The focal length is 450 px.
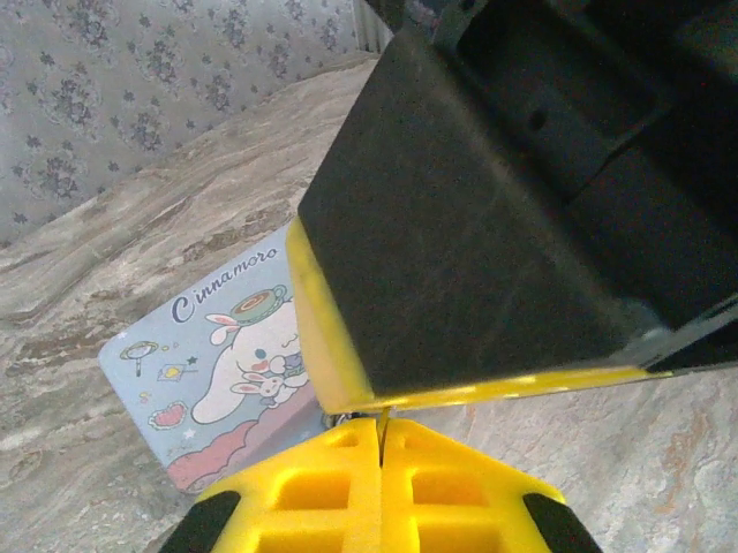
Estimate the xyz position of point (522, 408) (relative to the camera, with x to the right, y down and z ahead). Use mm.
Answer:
(98, 87, 298)

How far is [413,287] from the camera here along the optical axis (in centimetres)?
6.2

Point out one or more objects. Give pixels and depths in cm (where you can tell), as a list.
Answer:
- key (382,410)
- cartoon rabbit lid (219,358): 26.1 cm

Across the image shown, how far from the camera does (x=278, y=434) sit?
230 millimetres

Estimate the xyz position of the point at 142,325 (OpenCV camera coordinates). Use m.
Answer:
(-0.147, 0.031, 0.285)

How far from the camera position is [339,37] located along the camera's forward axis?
757 mm

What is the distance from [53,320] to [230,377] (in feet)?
0.850

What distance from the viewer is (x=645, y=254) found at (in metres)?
0.047

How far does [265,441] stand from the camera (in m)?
0.225

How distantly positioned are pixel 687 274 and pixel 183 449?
237 millimetres

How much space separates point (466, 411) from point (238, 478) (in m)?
0.254

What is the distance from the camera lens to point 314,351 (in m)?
0.084

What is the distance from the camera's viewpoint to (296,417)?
235mm

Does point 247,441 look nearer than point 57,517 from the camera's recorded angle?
Yes

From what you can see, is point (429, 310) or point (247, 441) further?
point (247, 441)

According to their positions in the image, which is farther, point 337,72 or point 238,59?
point 337,72

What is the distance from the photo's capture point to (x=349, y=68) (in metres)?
0.719

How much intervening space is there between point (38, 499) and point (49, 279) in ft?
0.765
